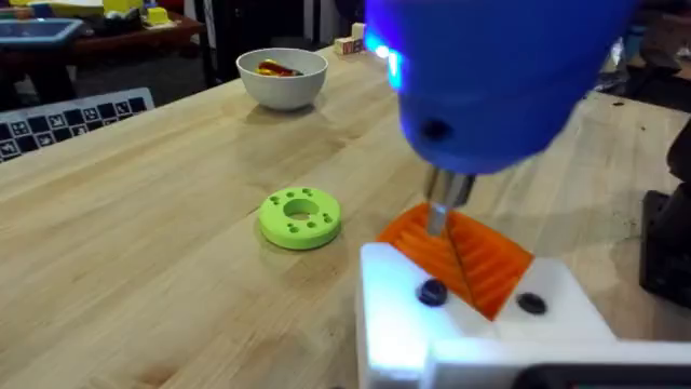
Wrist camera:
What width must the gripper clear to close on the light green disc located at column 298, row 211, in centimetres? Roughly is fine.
Roughly 8 cm.

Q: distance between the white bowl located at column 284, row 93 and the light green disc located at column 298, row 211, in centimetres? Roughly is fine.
My estimate is 25 cm.

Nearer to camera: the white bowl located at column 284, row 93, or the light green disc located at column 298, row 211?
The light green disc is nearer the lens.

